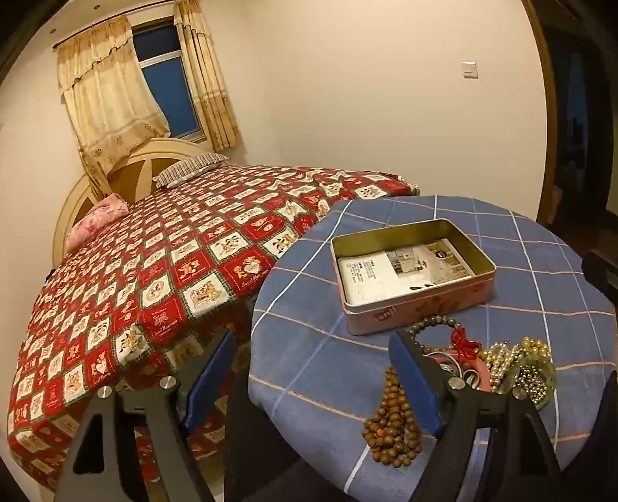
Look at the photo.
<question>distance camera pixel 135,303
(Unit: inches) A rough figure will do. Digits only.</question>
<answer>16</answer>
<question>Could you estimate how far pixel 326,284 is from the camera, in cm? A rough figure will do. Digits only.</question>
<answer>35</answer>
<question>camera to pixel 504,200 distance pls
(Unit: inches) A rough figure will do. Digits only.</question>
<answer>42</answer>
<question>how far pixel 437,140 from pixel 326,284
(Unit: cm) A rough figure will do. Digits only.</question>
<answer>139</answer>
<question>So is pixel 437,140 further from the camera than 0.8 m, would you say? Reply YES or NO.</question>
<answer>YES</answer>
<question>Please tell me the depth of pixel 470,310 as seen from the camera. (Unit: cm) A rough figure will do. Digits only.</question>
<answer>25</answer>
